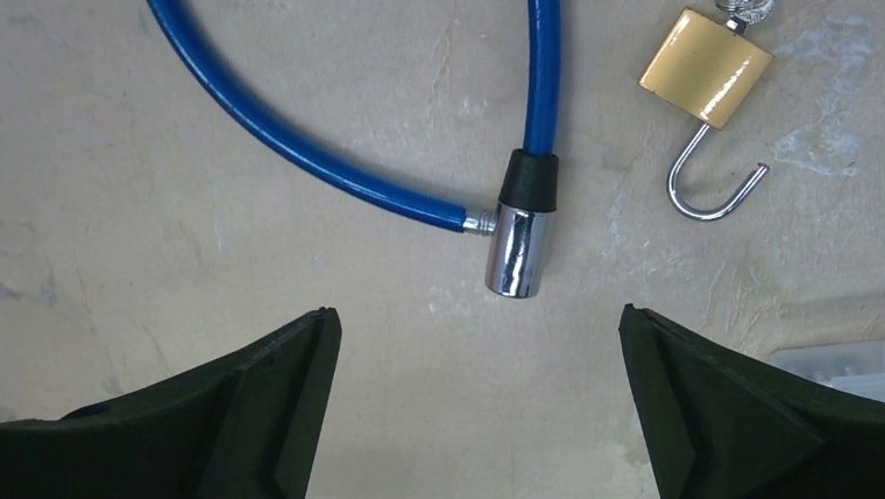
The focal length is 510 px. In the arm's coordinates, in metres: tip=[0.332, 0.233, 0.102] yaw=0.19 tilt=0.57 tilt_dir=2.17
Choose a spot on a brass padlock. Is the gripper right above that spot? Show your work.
Brass padlock: pixel (706, 68)
Where the gripper would land: (521, 245)
Error right in the image ~ 0.065 m
Error up in the image ~ 0.069 m
Image right, in the arm's axes = (cos(yaw), sin(yaw)) = (cos(0.19), sin(0.19)) = (0.982, 0.189)
Image up, in the arm's axes = (-sin(yaw), cos(yaw)) = (-0.189, 0.982)
Move = error right * image right + error up * image up = 0.065 * (0.982, 0.189) + 0.069 * (-0.189, 0.982) = (0.051, 0.080) m
Goal = tip + move = (0.332, 0.233) + (0.051, 0.080) = (0.383, 0.313) m
Distance to move = sqrt(0.051**2 + 0.080**2) = 0.095 m
Lined up (within 0.02 m)? 0.095 >= 0.02, so no
